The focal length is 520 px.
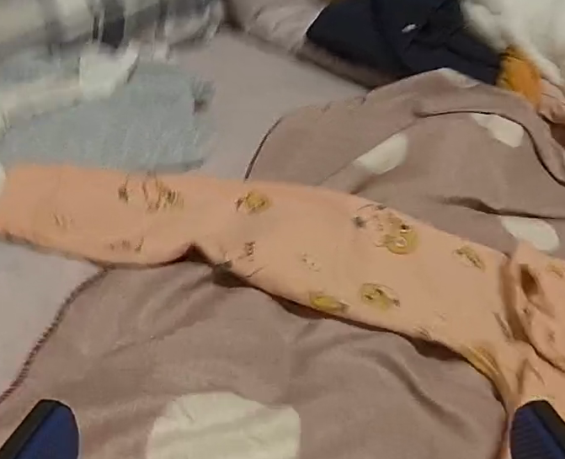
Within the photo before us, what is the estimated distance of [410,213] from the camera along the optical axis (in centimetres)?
39.2

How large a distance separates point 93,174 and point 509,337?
293mm

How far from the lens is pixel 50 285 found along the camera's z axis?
0.25m

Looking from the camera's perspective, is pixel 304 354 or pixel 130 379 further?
pixel 304 354

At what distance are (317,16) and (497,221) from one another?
0.40 metres

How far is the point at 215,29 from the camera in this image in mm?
697

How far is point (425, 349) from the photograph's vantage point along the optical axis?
0.27 metres

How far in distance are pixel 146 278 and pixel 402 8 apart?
0.51 meters

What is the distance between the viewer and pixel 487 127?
48.4cm

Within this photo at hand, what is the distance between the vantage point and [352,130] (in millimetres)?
445

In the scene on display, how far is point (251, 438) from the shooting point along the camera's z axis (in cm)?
20.4

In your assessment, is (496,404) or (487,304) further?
(487,304)

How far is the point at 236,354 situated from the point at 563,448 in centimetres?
18.0

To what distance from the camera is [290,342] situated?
0.26 meters

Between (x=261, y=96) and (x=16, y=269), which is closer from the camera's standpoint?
(x=16, y=269)

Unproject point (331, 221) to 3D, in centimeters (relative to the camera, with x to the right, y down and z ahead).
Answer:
(3.3, -0.5, 34.7)

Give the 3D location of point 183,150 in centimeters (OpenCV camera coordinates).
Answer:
(-7.7, -6.2, 39.3)

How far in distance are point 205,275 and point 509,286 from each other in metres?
0.20

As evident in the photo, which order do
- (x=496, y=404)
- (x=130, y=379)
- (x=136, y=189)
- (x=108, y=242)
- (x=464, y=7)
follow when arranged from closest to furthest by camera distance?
(x=130, y=379) → (x=496, y=404) → (x=108, y=242) → (x=136, y=189) → (x=464, y=7)

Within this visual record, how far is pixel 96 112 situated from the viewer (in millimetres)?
399

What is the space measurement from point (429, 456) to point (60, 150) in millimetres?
317

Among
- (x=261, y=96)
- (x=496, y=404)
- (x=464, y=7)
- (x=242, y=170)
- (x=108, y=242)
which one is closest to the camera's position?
(x=496, y=404)

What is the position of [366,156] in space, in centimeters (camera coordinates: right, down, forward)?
(6.6, -5.8, 40.1)
